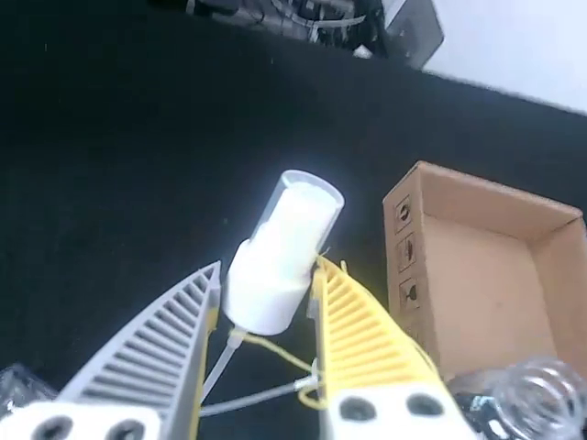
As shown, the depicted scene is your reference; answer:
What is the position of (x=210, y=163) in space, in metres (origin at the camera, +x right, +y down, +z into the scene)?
(-0.057, -0.040, 0.329)

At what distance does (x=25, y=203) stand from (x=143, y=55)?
0.17m

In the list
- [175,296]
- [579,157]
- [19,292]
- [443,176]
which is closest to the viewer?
[175,296]

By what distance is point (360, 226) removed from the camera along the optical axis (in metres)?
0.34

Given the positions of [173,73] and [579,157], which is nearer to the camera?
[173,73]

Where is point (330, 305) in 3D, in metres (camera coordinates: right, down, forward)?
(0.013, 0.024, 0.110)

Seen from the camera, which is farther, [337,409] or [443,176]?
[443,176]

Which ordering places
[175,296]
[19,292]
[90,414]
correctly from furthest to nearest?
1. [19,292]
2. [175,296]
3. [90,414]

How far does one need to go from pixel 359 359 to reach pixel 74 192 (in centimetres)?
25.5

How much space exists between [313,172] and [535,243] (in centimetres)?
21.1

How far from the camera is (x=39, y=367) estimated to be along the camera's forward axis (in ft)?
0.75

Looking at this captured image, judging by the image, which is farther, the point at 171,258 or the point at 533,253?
the point at 533,253

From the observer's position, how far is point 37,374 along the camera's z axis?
8.90 inches

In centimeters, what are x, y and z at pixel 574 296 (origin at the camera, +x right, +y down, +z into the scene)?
(23.7, 6.7, 34.0)

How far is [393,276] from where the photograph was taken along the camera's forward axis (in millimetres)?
322

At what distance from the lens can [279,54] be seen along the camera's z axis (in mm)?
416

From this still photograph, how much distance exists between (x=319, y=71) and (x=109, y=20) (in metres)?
0.20

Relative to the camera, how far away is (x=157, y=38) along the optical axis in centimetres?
38.2

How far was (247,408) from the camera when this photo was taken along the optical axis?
246 millimetres

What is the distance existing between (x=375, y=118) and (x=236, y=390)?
0.28 meters

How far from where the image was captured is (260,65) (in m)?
0.40

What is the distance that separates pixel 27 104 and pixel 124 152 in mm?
79

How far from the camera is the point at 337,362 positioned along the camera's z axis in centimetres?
9.2
